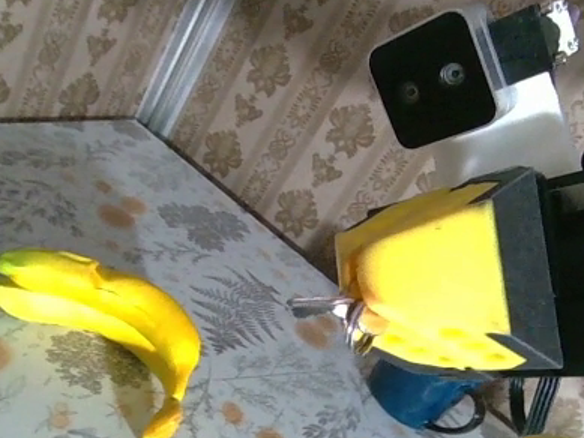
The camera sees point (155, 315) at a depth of 41.6 centimeters.
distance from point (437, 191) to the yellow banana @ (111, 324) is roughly 30.6 centimeters
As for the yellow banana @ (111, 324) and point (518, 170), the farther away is the yellow banana @ (111, 324).
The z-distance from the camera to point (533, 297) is 15.9 centimeters.
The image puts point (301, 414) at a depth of 50.2 centimeters.
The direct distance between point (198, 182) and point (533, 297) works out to 65.1 centimeters.
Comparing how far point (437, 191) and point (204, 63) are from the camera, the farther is point (204, 63).
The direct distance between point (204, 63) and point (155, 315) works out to 51.7 centimeters.
